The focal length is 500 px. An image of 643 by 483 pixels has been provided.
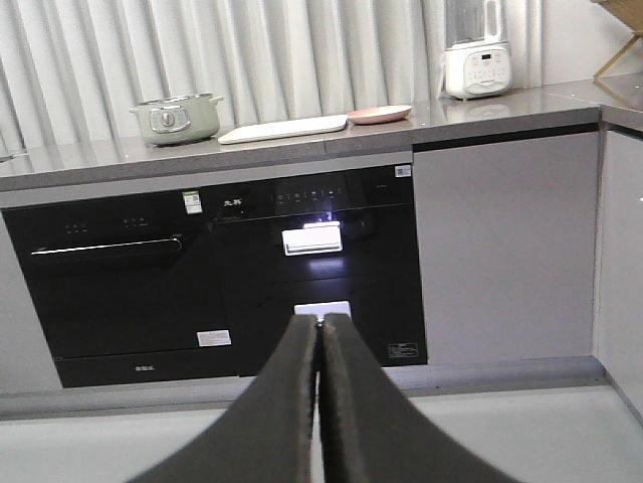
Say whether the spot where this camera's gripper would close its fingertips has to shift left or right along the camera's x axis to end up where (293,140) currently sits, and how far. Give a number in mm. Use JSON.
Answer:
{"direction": "left", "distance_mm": 70}

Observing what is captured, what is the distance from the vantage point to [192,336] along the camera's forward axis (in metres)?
1.55

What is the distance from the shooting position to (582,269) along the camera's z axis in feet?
4.52

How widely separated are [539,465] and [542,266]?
507 mm

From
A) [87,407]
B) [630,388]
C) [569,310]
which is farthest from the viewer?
[87,407]

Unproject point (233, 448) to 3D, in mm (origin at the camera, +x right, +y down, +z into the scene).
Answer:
(-11, 29, 65)

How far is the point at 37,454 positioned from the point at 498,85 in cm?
185.7

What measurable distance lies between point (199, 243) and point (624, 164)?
3.620ft

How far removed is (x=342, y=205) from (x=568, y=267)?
25.39 inches

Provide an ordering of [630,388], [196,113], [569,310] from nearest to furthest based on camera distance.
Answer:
[630,388] < [569,310] < [196,113]

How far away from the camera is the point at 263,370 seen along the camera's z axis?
0.09 metres

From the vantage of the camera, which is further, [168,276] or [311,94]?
[311,94]

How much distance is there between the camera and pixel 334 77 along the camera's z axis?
1.88 meters

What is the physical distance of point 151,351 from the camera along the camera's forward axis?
1.58m

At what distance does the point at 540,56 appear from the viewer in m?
1.76

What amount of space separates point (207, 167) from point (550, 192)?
911 mm

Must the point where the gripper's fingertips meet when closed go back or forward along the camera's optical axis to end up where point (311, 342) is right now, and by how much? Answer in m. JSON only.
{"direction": "back", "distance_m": 0.020}

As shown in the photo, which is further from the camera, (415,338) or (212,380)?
(212,380)

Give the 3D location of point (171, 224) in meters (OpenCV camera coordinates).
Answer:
(-0.423, -0.005, 1.429)

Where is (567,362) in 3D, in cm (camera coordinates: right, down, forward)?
(73.9, 40.6, 149.6)

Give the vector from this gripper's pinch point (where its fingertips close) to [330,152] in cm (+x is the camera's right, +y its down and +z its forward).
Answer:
(2.8, -22.5, 118.8)

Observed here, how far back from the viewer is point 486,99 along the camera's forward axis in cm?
163.6

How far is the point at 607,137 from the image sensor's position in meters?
1.22

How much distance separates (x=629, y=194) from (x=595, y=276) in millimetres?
321

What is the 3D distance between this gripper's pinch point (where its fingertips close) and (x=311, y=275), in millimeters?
1335

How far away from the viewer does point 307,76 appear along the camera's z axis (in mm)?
1858

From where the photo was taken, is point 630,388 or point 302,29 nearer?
point 630,388
